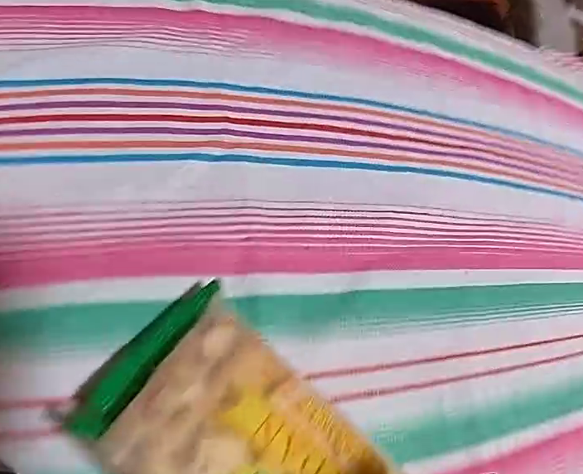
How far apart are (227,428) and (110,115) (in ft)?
0.338

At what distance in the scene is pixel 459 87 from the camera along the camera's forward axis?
0.233m

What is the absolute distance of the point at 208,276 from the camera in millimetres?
144

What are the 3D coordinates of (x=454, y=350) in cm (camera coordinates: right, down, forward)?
(5.7, 3.8, 16.9)

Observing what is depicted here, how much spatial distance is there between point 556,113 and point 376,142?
15.2cm

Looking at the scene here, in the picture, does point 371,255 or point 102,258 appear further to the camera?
point 371,255

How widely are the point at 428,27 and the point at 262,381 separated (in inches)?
8.24

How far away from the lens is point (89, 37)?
162 millimetres

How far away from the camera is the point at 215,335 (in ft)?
0.403

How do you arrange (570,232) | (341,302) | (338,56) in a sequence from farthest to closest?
1. (570,232)
2. (338,56)
3. (341,302)

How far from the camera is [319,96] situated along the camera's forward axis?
19.0 cm

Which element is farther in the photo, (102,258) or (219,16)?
(219,16)

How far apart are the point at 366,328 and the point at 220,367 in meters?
0.057

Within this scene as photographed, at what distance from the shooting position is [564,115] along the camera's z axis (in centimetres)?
27.3

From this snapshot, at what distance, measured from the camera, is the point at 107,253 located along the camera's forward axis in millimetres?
135

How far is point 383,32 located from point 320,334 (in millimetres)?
152

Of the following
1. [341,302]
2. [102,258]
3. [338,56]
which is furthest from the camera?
[338,56]

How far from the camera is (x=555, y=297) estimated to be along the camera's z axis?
0.203 metres

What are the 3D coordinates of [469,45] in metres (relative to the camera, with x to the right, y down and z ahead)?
(0.099, -0.108, 0.256)

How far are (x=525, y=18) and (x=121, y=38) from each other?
1.218ft

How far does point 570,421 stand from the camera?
181mm

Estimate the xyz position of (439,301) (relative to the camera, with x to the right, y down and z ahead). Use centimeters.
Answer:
(5.2, 2.1, 17.4)

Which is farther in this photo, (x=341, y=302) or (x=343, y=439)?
(x=341, y=302)
